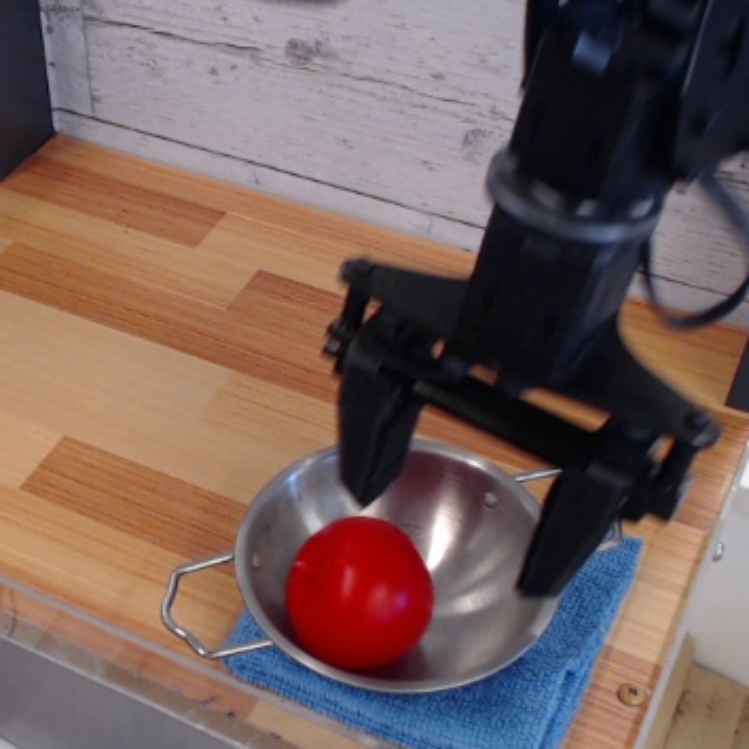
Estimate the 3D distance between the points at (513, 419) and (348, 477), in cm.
5.4
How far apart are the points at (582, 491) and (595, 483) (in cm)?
0.5
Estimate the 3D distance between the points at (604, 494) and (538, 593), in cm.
4.2
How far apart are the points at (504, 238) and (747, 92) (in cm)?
5.9
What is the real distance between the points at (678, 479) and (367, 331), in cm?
8.7
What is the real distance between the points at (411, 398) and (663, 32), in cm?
12.0
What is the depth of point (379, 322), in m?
0.340
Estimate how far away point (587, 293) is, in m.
0.294
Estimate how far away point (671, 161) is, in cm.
27.1
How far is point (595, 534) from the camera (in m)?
0.320
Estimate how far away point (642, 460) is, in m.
0.313
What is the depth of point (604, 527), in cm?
31.9
